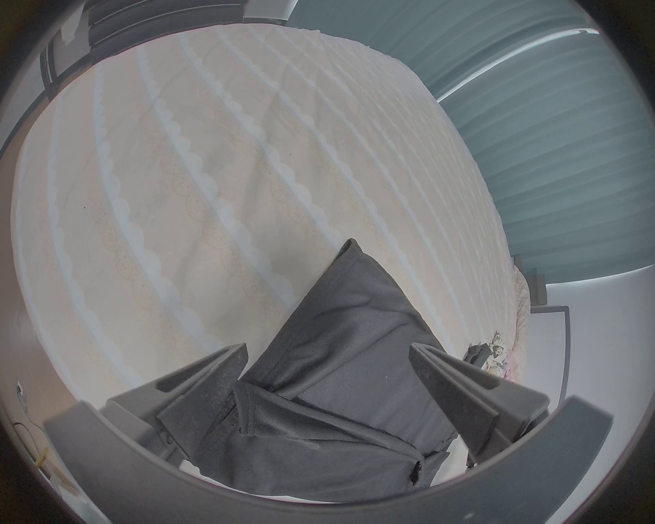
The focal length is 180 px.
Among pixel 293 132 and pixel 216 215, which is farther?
pixel 293 132

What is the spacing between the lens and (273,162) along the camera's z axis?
0.170 metres

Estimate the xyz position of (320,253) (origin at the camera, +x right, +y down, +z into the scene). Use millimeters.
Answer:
(-6, -9, 182)

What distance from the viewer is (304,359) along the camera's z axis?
0.153m

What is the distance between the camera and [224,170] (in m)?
0.144

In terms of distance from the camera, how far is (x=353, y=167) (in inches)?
8.83

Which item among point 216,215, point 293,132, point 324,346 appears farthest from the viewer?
point 293,132

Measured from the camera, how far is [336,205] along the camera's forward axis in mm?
201

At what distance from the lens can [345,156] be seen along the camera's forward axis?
0.728 feet

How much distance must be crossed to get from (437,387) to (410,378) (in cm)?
21.1

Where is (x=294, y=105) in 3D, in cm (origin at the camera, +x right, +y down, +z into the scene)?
(-4.3, -22.0, 19.5)

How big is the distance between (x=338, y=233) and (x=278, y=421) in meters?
0.200

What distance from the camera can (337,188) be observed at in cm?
20.5

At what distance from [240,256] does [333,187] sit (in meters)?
0.132

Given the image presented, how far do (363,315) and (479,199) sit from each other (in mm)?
784

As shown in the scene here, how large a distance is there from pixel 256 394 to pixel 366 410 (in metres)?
0.142

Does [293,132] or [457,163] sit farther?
[457,163]

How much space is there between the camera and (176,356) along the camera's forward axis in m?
0.105

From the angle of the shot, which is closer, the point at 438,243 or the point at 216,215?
the point at 216,215

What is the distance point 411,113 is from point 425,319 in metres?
0.554

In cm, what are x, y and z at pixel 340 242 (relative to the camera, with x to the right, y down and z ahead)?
(1.6, -2.2, 19.5)

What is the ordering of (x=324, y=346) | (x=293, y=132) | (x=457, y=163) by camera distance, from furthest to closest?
1. (x=457, y=163)
2. (x=293, y=132)
3. (x=324, y=346)

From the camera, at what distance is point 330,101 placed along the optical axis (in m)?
0.230
